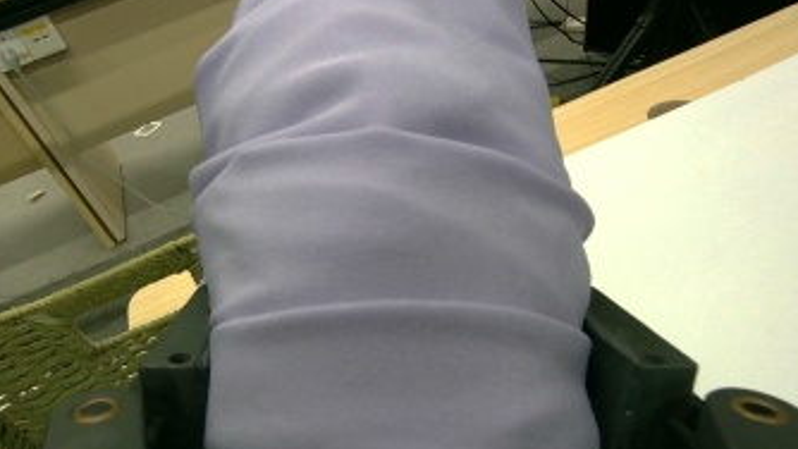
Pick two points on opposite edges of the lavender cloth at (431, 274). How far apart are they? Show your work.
True size ~ 5.9 cm
Edges: (206, 274), (588, 274)
Apparent size = 588 - 206 = 382 px
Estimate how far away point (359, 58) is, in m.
0.07
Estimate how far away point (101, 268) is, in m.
1.66
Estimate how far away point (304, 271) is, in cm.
6.7
